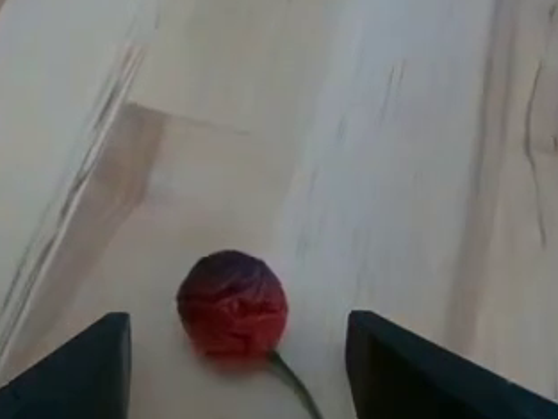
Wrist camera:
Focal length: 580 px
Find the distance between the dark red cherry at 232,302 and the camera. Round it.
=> roughly 4 inches
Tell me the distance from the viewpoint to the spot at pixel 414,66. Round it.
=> roughly 6 inches
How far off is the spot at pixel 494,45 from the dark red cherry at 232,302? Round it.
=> roughly 4 inches
